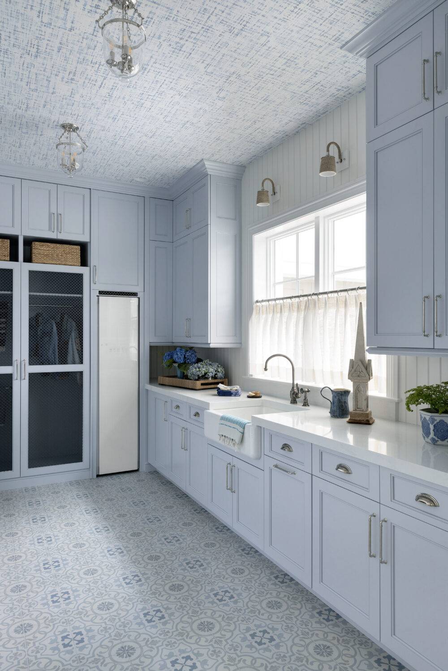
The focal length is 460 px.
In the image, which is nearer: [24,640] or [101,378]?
[24,640]

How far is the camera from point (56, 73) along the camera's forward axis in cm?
250

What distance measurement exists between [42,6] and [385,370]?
2.41m

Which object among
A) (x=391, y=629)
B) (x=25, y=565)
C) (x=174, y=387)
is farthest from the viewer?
(x=174, y=387)

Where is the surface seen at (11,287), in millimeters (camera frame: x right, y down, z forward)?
(-1839, -413, 3979)

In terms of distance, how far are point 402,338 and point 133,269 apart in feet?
10.0

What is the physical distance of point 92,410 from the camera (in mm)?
4262

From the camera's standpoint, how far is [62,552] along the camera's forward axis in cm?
286

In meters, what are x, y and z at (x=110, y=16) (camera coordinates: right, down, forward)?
(-0.52, -1.47, 2.11)

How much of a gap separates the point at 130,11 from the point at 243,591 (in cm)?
284

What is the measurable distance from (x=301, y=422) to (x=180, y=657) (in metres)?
1.19

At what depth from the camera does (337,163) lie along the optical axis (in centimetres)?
282

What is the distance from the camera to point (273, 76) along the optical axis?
8.30 ft

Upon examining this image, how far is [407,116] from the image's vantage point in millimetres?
1938

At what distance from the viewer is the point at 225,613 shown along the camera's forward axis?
2.22 metres

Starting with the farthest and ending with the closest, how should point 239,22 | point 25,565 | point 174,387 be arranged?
point 174,387 > point 25,565 > point 239,22

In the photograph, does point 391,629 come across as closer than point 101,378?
Yes

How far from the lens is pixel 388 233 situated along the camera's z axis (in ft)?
6.67

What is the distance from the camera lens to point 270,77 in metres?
2.54

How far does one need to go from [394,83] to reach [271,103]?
39.4 inches

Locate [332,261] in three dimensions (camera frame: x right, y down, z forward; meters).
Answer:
(0.73, -0.50, 3.10)

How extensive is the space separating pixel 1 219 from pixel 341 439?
3414mm

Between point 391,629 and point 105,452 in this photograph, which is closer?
point 391,629
